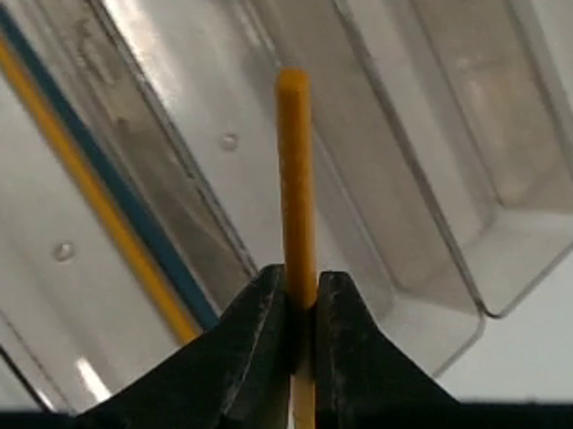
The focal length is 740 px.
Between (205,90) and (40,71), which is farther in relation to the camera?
(205,90)

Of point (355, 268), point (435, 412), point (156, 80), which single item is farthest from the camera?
point (355, 268)

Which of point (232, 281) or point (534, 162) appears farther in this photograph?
point (534, 162)

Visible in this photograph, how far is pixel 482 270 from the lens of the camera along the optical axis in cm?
37.6

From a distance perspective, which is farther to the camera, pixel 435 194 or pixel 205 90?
pixel 435 194

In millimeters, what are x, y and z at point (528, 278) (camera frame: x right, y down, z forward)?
(127, 34, 384)

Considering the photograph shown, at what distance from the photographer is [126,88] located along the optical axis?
0.288 m

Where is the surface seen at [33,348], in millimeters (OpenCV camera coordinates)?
(-92, 49, 276)

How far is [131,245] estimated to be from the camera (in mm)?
288

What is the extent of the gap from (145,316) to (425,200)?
141 millimetres

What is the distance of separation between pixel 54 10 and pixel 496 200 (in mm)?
233

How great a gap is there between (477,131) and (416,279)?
83 millimetres

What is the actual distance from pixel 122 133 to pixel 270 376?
205mm

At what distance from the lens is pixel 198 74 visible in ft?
0.989

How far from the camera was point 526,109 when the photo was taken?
1.283 feet

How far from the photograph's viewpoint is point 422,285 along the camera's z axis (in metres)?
0.359

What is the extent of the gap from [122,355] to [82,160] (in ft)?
0.251

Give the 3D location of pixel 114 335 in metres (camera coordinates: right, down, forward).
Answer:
(-0.065, 0.046, 0.290)

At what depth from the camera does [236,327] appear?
0.356ft

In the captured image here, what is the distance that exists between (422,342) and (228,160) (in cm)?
12.4

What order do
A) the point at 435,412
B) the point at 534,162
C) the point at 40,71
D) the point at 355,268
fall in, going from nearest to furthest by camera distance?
1. the point at 435,412
2. the point at 40,71
3. the point at 355,268
4. the point at 534,162

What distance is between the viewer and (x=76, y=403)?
284 millimetres

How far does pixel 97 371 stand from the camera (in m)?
0.287
